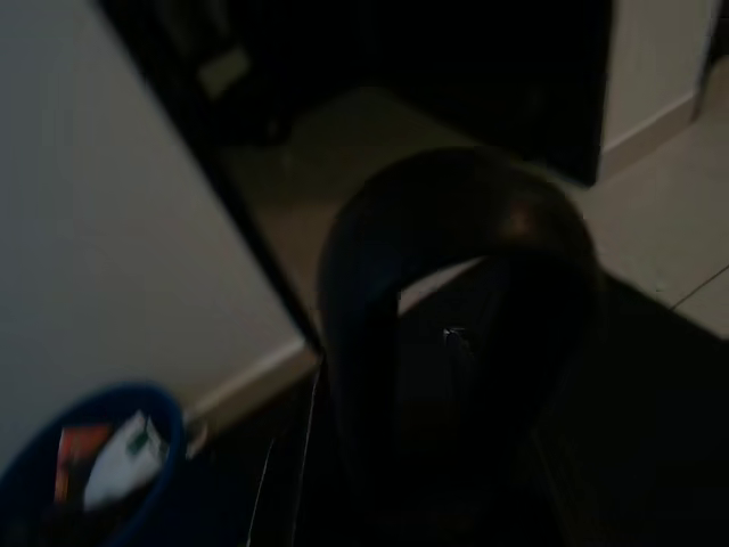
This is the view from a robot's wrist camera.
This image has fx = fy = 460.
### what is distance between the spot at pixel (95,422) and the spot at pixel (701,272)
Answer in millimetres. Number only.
1104

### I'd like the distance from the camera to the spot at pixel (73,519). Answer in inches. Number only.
23.4

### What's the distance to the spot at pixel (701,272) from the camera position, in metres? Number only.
0.887

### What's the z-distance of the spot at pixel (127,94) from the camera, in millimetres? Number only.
548

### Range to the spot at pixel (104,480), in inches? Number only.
23.5

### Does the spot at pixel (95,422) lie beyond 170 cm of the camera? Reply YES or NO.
NO.

